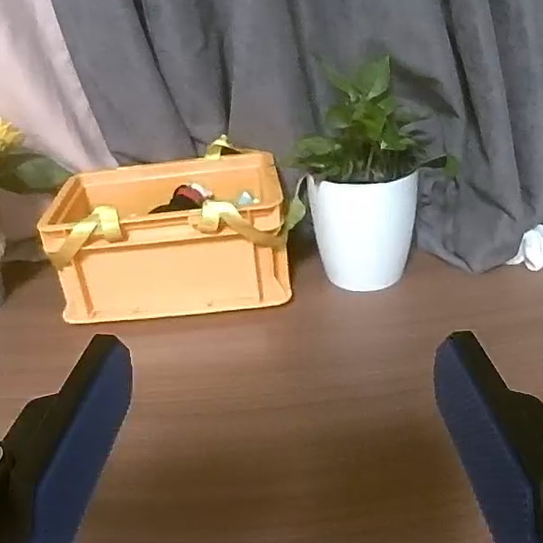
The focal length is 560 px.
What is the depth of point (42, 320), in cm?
67.9
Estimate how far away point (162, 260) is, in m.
0.643
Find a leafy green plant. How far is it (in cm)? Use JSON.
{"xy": [366, 144], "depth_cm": 65.4}
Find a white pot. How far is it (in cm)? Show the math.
Position in the image: (361, 221)
Edge pixels: (316, 238), (412, 229)
Size in pixels = sqrt((412 - 316)^2 + (238 - 229)^2) = 96 px
Physical size ≈ 11.8 cm
Distance = focal length * physical size / size in pixels = 560 * 11.8 / 96 = 68.8 cm
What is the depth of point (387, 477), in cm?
42.5
